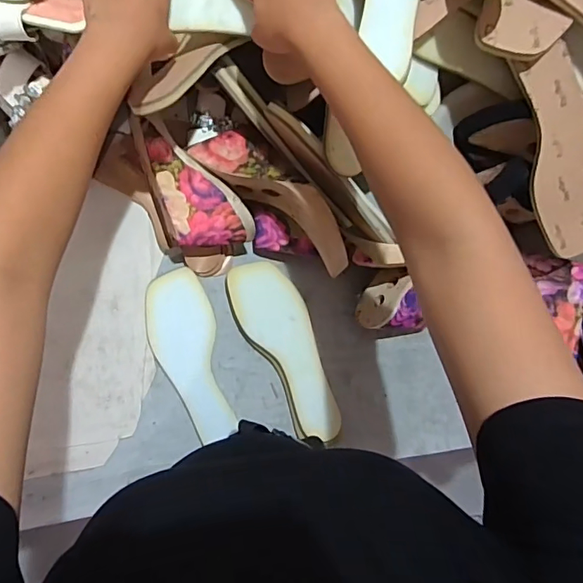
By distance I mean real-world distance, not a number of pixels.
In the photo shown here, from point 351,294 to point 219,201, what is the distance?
21.3 centimetres

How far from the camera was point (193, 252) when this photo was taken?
0.609 meters

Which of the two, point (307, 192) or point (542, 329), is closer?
point (542, 329)

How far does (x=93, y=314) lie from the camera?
22.43 inches

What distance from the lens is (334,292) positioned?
633 mm

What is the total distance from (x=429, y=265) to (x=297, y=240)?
0.899 ft

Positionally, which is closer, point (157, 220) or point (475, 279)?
point (475, 279)

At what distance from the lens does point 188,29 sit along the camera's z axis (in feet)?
1.494

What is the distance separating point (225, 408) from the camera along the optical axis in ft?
1.913

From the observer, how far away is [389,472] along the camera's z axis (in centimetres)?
33.4

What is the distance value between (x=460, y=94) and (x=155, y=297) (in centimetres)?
42.1

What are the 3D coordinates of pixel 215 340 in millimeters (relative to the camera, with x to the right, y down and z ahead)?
(-96, 61, 597)

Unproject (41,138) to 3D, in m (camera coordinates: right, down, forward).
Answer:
(-0.167, -0.102, 0.312)

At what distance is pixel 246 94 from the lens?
514mm

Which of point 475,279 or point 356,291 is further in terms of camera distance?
point 356,291

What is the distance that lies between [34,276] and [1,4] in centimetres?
24.9

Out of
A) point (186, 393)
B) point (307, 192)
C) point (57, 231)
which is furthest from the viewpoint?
point (186, 393)

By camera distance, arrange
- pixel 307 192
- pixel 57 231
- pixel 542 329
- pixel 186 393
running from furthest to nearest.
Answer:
pixel 186 393 → pixel 307 192 → pixel 57 231 → pixel 542 329

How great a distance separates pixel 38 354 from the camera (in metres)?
0.287

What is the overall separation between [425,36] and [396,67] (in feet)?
0.259

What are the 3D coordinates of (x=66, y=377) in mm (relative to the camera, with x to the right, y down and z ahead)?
(-271, 104, 564)

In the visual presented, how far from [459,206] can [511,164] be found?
244 mm

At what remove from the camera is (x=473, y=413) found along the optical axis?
0.947ft
